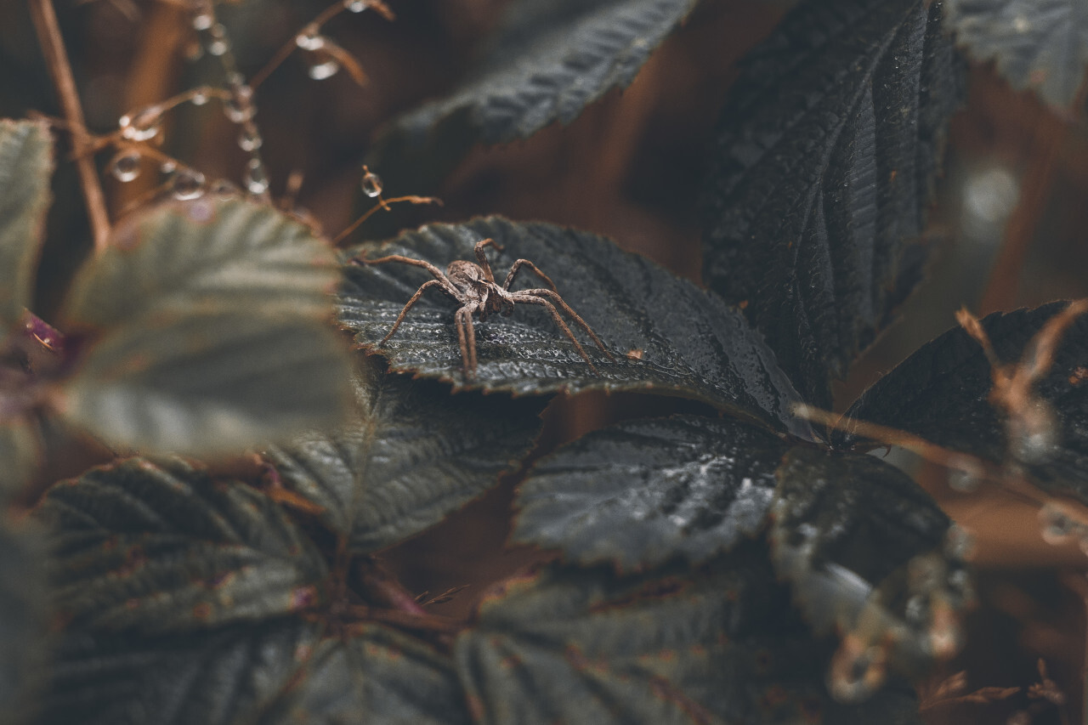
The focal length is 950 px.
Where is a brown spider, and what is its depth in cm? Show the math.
Pixel: (486, 298)
Endpoints: (362, 262), (610, 353)
Size in the image = sqrt((610 - 362)^2 + (353 - 262)^2) = 264 px
Real size ≈ 3.3 cm
Depth = focal length * real size / size in the image = 950 * 3.3 / 264 = 11.9 cm
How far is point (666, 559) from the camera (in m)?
0.09
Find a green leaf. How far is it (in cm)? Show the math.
Pixel: (542, 354)
Endpoints: (346, 275), (787, 380)
Size in the image = sqrt((787 - 346)^2 + (380 - 275)^2) = 453 px
Real size ≈ 5.6 cm
Depth = focal length * real size / size in the image = 950 * 5.6 / 453 = 11.7 cm
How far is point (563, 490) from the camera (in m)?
0.10
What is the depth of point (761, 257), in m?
0.12
